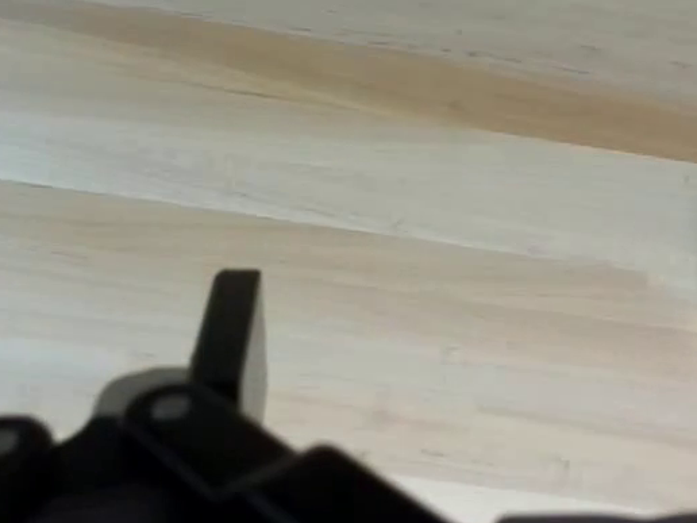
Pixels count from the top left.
What's the distance from my viewpoint to the point at [626, 226]? Measure in mm.
about 495 mm
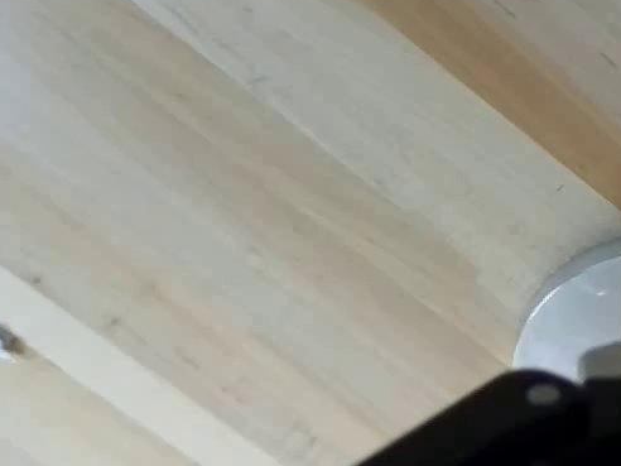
What's the distance from my viewpoint to the silver metal plate seen at [572, 327]? Measure in mm.
about 407 mm
